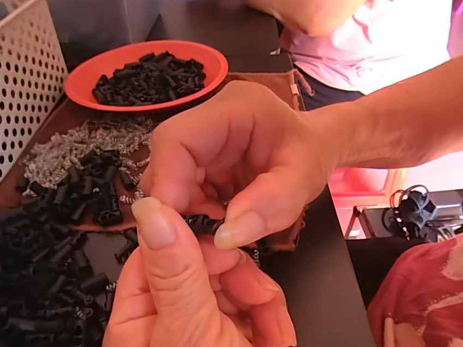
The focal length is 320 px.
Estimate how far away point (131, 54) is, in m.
0.394
